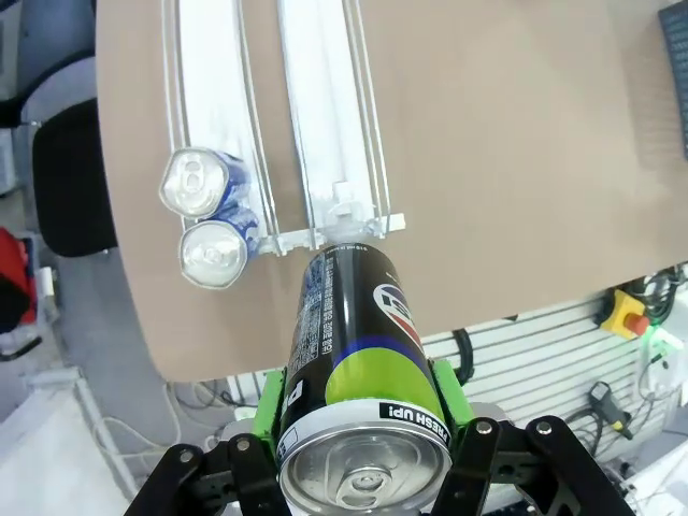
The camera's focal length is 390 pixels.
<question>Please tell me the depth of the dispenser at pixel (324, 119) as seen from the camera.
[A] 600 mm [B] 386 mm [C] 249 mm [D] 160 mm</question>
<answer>B</answer>
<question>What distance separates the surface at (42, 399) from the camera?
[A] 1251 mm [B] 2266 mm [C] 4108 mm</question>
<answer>A</answer>
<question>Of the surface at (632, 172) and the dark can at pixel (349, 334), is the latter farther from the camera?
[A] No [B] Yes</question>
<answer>A</answer>
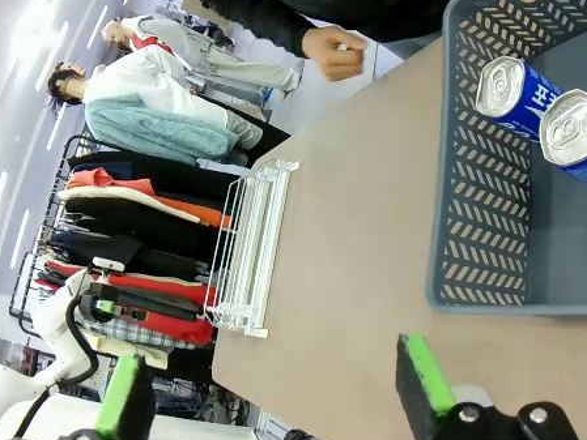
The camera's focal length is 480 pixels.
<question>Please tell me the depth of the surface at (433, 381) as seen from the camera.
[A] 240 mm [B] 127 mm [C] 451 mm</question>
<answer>B</answer>
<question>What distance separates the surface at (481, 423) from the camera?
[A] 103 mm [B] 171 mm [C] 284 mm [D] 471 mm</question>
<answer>A</answer>
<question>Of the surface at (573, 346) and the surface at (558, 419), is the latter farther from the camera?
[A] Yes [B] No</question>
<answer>B</answer>
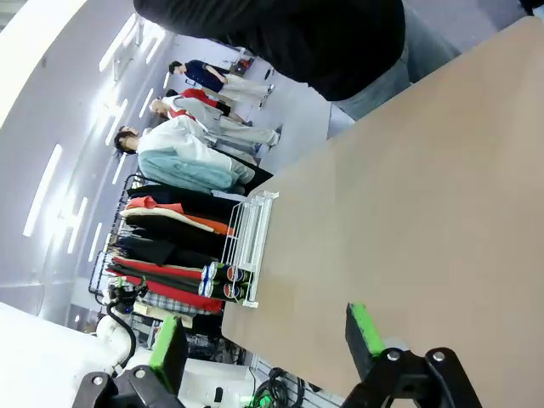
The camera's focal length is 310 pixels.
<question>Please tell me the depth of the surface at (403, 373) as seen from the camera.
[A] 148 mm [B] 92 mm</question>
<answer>B</answer>
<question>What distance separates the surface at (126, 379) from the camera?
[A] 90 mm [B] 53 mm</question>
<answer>A</answer>
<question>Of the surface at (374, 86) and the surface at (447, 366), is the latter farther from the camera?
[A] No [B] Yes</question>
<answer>A</answer>
